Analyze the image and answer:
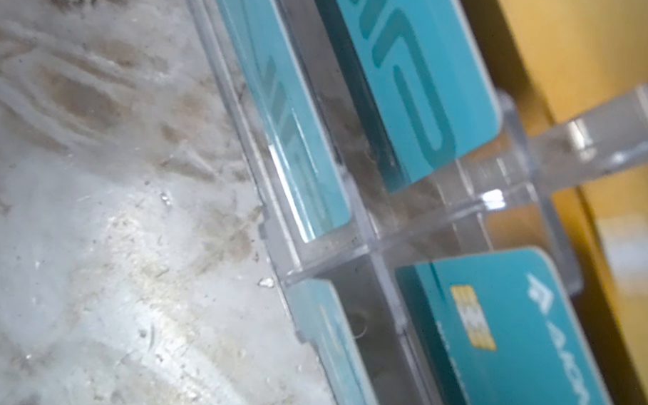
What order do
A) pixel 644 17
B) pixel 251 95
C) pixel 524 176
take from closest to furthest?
pixel 644 17 < pixel 524 176 < pixel 251 95

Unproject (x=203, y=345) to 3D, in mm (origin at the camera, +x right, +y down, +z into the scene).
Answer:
(-32, 37, 146)

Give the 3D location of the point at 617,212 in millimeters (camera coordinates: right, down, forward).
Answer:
(38, 1, 56)

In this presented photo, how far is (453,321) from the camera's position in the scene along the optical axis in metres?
0.086

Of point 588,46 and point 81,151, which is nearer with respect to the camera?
point 588,46

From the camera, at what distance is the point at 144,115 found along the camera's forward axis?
14.9 cm

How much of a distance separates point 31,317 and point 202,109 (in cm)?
7.4

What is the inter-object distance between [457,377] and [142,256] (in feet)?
0.316

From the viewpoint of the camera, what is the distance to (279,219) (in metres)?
0.140

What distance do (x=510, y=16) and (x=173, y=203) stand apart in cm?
11.1

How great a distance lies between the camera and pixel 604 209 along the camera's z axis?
0.058 metres

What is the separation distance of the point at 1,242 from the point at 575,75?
0.162 meters

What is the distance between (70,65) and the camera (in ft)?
0.504

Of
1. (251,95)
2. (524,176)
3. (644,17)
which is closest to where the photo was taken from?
(644,17)

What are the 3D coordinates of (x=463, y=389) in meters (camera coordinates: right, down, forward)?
(0.028, 0.034, 0.093)

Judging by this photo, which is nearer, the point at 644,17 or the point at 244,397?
the point at 644,17

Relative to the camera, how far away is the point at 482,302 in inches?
2.95

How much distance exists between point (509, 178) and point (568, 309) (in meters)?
0.020

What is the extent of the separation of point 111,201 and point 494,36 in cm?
12.1

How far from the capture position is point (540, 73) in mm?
61

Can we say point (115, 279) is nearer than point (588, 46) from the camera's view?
No

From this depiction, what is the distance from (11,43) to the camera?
158 mm

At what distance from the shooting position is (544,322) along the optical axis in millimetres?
62
